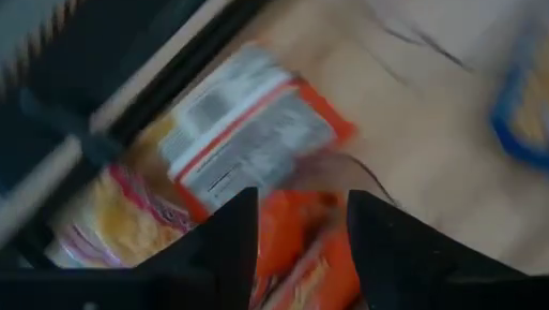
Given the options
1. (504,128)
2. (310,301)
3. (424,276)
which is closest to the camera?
(424,276)

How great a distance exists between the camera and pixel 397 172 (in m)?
0.298

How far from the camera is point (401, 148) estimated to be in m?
0.297

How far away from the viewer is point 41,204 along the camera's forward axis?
0.967 feet

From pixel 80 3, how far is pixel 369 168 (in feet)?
0.974

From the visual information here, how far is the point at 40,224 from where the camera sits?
296 millimetres

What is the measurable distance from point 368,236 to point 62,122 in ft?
0.876

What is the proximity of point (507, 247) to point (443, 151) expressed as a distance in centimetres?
9.7

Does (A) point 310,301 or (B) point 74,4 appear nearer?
(A) point 310,301

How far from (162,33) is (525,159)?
316 millimetres

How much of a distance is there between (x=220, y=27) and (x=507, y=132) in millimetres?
243

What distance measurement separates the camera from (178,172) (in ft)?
0.890

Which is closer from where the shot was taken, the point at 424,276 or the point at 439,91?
the point at 424,276

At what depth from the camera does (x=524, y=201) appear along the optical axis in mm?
292

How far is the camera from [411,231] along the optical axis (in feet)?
0.247

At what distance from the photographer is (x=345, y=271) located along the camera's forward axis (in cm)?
20.0

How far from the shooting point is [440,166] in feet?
0.971

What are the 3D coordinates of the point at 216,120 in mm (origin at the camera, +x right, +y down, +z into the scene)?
(-45, -27, 268)

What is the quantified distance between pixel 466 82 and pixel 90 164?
32.5 centimetres

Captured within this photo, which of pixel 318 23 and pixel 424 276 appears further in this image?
pixel 318 23

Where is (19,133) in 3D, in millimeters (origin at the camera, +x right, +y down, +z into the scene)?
(-228, -19, 308)

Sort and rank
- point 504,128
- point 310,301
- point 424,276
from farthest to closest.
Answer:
point 504,128 > point 310,301 > point 424,276

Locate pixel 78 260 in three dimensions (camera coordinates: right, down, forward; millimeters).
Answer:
(-151, 81, 268)
